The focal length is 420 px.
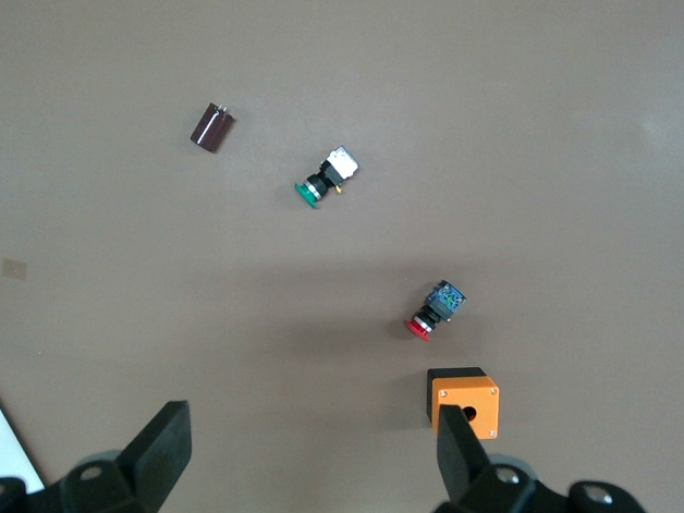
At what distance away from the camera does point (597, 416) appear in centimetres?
59.5

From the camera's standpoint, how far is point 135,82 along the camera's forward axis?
516 mm

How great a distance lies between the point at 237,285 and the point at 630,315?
0.538m

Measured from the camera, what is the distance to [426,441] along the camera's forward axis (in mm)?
596

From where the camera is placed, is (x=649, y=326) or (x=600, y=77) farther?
(x=649, y=326)

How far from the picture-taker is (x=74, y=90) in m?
0.516

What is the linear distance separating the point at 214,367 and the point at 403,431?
0.917 feet

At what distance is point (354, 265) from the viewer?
1.824ft

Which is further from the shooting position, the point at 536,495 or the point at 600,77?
the point at 600,77

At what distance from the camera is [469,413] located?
53.5cm

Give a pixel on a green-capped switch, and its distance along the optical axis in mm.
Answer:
(324, 178), 515 mm

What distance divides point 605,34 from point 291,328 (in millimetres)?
547

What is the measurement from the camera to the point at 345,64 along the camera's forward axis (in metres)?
0.518

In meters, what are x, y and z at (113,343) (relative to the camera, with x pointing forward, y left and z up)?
(0.564, 0.307, -0.117)

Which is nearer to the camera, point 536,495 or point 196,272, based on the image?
point 536,495

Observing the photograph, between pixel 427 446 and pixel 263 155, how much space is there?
46.0 cm

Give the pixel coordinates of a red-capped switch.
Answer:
[432,313]

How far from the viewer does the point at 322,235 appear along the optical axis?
54.9 cm

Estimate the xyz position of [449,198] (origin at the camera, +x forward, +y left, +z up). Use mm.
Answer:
(546, -139, 75)
